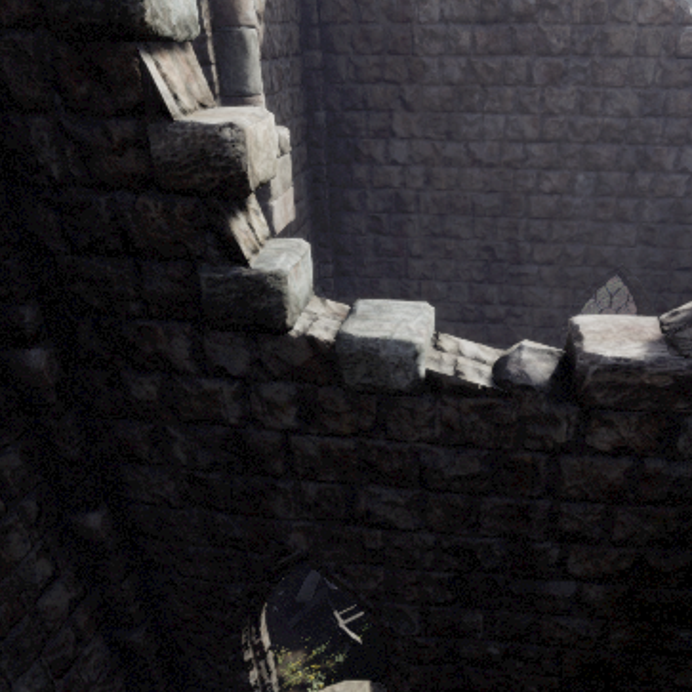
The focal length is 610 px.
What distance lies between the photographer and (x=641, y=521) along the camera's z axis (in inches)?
190

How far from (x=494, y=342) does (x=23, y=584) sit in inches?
441

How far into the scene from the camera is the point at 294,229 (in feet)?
40.9

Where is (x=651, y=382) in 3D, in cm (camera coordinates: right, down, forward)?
(225, 28, 430)

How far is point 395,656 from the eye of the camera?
617cm

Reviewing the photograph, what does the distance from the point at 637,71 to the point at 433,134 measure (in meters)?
3.87

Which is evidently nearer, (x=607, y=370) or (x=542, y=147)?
(x=607, y=370)

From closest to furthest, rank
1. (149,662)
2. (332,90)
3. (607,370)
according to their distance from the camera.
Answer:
(607,370)
(149,662)
(332,90)

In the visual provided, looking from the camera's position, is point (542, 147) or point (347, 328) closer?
point (347, 328)

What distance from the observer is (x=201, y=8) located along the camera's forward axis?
8.07 metres

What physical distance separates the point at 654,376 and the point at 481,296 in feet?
32.1

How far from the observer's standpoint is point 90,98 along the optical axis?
4.57 meters

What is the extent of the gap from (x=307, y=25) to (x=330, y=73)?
86 centimetres

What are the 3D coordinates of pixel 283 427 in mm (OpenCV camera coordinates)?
(-514, 732, 5223)

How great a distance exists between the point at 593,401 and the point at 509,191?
366 inches

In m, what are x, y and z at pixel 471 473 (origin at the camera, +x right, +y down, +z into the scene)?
(1.08, 1.10, 4.98)

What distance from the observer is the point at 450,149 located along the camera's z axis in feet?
42.4

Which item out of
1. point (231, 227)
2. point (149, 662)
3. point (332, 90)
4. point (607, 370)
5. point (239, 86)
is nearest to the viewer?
point (607, 370)

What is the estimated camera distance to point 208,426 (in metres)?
5.39

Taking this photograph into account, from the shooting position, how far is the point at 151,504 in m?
5.92

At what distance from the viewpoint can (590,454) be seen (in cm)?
468

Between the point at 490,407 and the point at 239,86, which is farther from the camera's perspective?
the point at 239,86

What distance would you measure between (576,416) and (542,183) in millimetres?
9245
